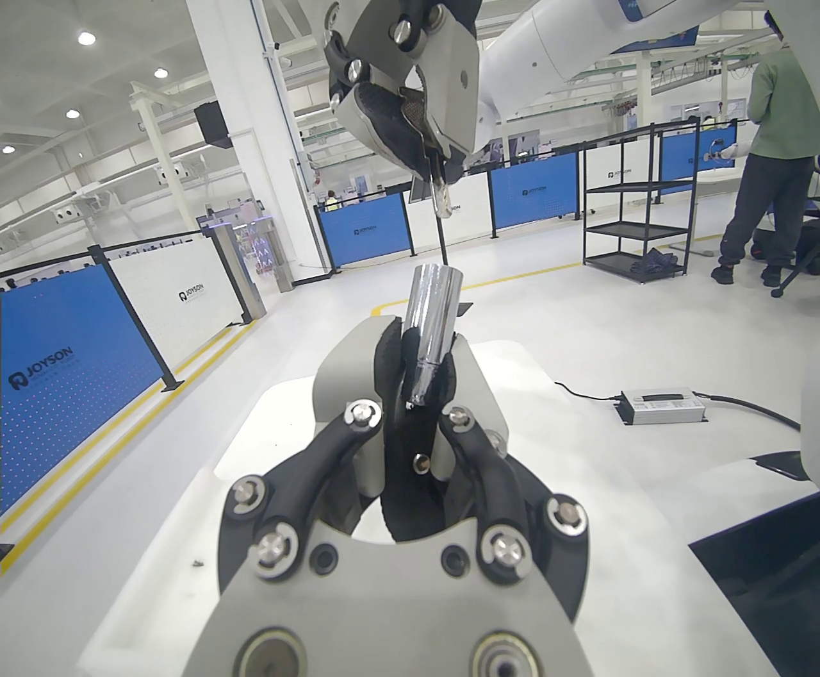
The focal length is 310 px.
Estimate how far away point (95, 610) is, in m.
0.911
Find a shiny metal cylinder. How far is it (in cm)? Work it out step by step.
Location: (437, 285)
Edges: (416, 404), (439, 265)
Size in the image = √((439 − 416)² + (404 − 265)²) = 141 px
Real size ≈ 5.1 cm
Depth = focal length × real size / size in the image = 310 × 5.1 / 141 = 11.2 cm
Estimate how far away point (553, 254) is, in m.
3.405
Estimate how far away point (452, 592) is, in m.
0.055
